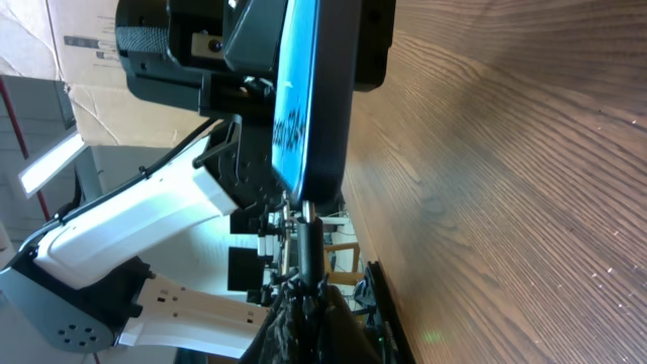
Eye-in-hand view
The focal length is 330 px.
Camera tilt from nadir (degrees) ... 79 deg
